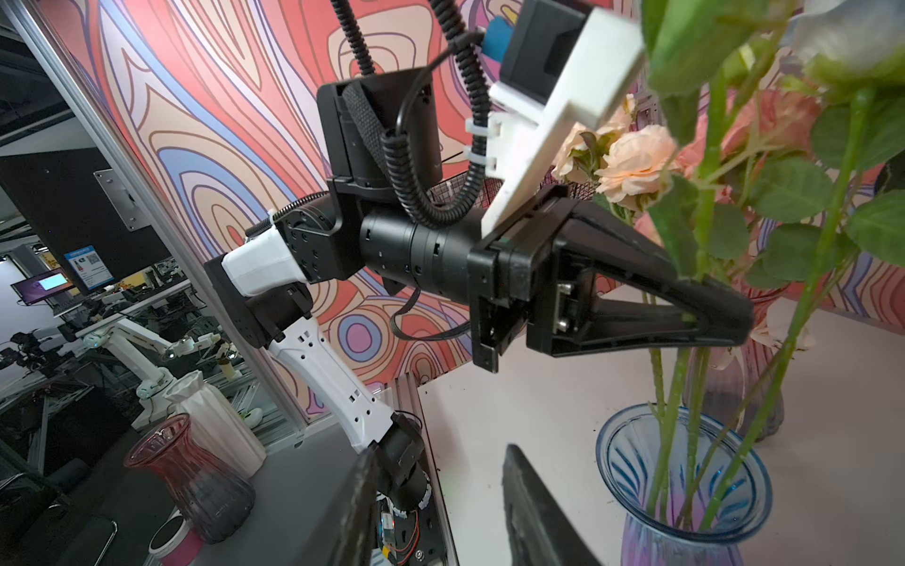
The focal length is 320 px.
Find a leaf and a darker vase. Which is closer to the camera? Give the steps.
Leaf: at (793, 187), depth ≈ 19.2 cm
Darker vase: at (212, 494), depth ≈ 57.4 cm
Compare the depths: 19.2 < 57.4
Closer to the camera: leaf
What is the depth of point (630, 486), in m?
0.26
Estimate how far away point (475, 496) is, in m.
0.49
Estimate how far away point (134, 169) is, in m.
0.55
